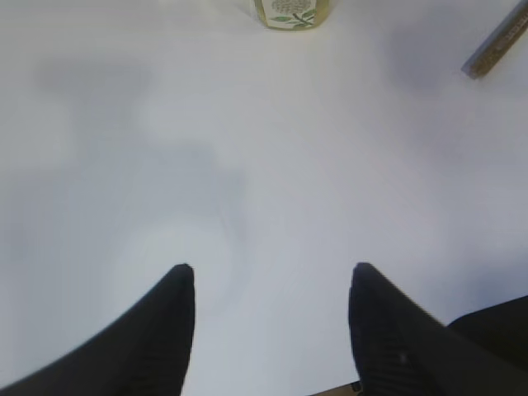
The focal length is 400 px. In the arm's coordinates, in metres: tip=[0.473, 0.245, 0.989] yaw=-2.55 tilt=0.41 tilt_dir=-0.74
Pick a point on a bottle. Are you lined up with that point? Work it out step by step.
Bottle: at (277, 14)
Where the gripper would land: (295, 229)
Offset right in the picture ≈ -0.014 m
Offset up in the picture ≈ 0.168 m
Picture right, in the arm's axes = (cos(yaw), sin(yaw)) = (cos(-2.55), sin(-2.55)) = (-0.830, -0.558)
Picture up, in the arm's axes = (-sin(yaw), cos(yaw)) = (0.558, -0.830)
Move = offset right · picture right + offset up · picture up = -0.014 · (-0.830, -0.558) + 0.168 · (0.558, -0.830) = (0.105, -0.132) m
New position = tip + move = (0.473, 0.245) + (0.105, -0.132) = (0.578, 0.113) m
Distance to move = √(0.105² + (-0.132)²) = 0.169 m
Lined up (within 0.02 m)? 0.169 ≥ 0.02, so no
